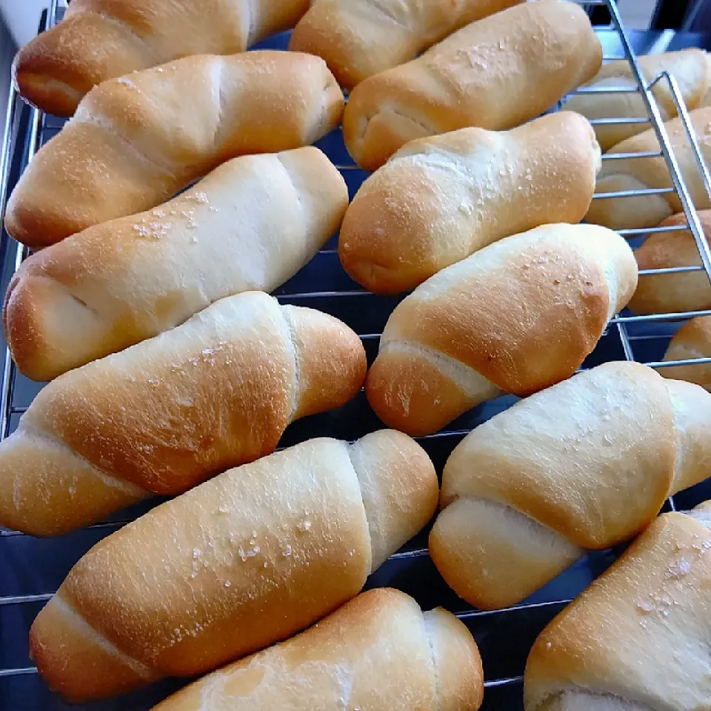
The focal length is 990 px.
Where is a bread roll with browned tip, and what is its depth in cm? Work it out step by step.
Location: (234, 563)
Opposite edges: (38, 664), (429, 463)
Span in pixels = √((429 − 38)² + (664 − 463)²) = 440 px
Real span ≈ 12.5 cm
Depth = focal length × real span ÷ span in pixels = 990 × 12.5 ÷ 440 = 28.1 cm
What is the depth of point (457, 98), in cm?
35.2
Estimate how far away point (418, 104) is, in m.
0.35
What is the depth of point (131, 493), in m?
0.30
